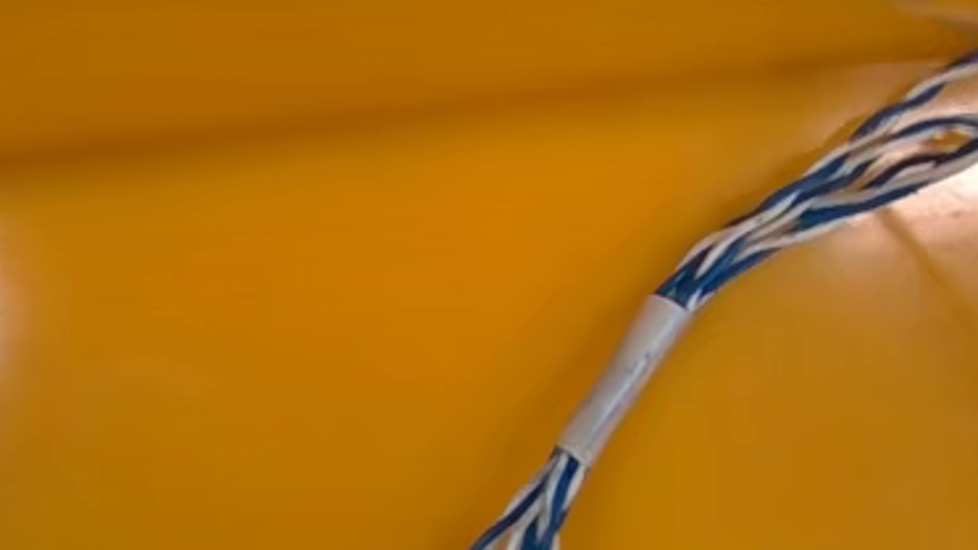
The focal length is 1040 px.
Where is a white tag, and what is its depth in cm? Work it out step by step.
Position in the image: (655, 330)
Endpoints: (573, 453), (672, 304)
Apparent size = sqrt((672 - 573)^2 + (453 - 304)^2) = 179 px
True size ≈ 2.0 cm
Distance = focal length * true size / apparent size = 1040 * 2.0 / 179 = 11.6 cm
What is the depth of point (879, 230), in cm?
11.7
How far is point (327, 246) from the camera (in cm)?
11.9
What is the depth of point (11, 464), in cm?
12.0
